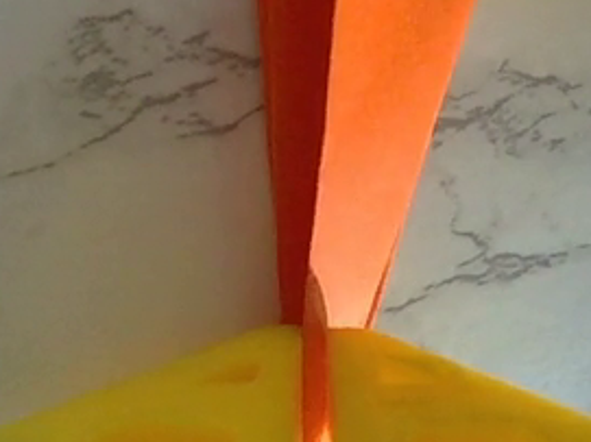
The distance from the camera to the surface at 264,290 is 9 centimeters.
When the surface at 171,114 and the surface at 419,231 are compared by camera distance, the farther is the surface at 419,231.
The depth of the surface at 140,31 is 8 centimeters.
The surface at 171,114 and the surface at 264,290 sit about 2 centimeters from each other.
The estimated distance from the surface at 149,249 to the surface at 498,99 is 5 centimeters.
